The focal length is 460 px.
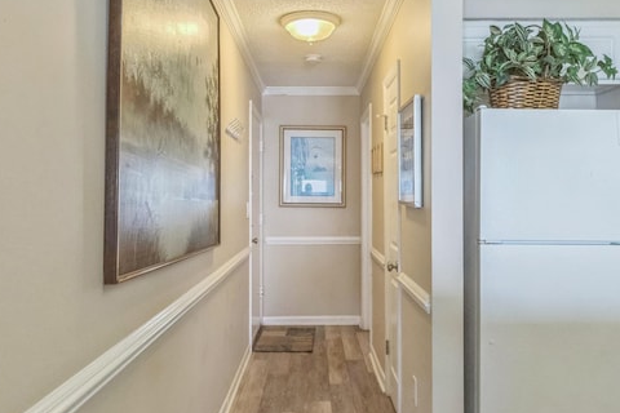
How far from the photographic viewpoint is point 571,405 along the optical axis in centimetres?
177

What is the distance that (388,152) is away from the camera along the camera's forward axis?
9.64 feet

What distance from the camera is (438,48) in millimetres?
1859

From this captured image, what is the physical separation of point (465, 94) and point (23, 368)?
181 centimetres

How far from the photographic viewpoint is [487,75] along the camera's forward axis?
197 centimetres

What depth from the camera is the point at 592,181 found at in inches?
68.8

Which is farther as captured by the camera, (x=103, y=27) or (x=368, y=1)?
(x=368, y=1)

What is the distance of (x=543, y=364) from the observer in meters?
1.76

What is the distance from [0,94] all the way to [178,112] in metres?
0.89

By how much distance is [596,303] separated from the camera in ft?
5.76

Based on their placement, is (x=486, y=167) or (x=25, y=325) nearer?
(x=25, y=325)

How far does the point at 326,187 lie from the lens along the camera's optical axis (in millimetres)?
4703

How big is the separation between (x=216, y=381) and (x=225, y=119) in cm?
144

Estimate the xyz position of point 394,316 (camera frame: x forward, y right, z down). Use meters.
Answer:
(2.80, 0.51, 0.66)

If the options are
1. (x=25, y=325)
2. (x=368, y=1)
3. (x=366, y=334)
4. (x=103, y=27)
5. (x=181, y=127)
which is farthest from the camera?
(x=366, y=334)

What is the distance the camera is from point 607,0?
7.29ft

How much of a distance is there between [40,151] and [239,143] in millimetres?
2433

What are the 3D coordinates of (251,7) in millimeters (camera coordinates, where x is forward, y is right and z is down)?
(2634, -341, -1159)

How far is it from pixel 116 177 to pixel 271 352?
3.05 m

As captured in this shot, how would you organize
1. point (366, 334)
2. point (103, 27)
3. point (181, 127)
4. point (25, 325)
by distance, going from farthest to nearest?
point (366, 334), point (181, 127), point (103, 27), point (25, 325)

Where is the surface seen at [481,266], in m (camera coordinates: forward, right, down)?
(1.77, 0.65, 0.23)

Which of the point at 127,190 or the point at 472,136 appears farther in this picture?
the point at 472,136

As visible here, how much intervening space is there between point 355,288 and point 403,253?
7.43 feet
